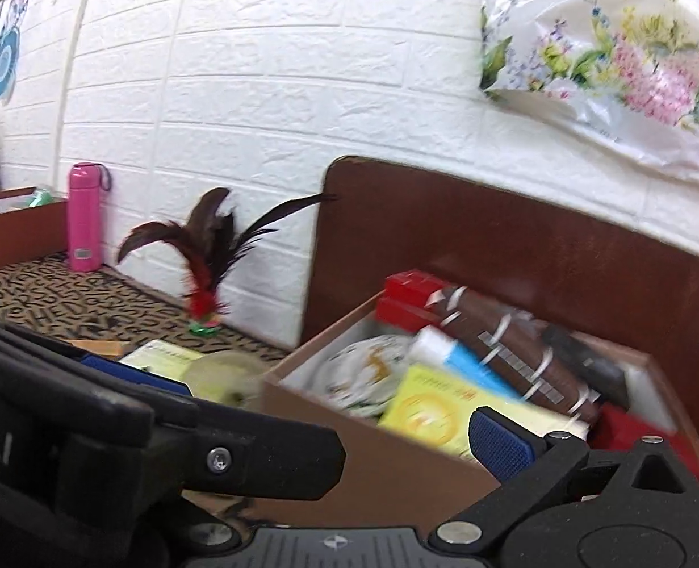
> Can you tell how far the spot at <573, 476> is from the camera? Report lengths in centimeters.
About 7.6 cm.
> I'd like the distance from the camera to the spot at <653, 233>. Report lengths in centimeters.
It's about 38.6 cm away.
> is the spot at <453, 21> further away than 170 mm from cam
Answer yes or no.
Yes.
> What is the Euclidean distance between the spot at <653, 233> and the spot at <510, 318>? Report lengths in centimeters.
I get 26.3 cm.
